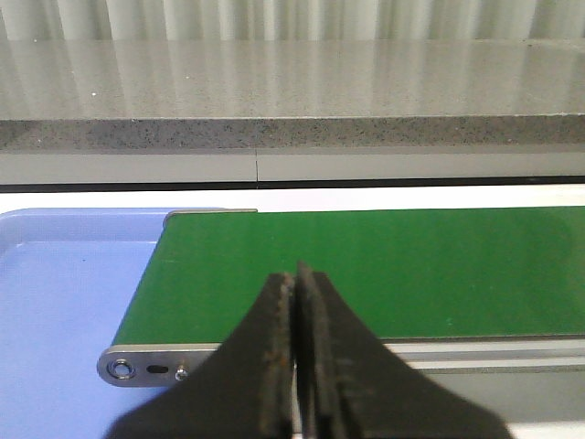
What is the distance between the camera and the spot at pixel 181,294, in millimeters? 298 mm
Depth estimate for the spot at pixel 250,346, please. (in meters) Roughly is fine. 0.08 m
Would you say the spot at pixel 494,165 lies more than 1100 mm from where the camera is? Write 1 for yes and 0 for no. 0
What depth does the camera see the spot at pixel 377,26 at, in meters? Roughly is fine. 1.05 m
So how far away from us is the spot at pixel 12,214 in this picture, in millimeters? 461 mm
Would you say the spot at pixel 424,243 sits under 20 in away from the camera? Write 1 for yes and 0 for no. 1
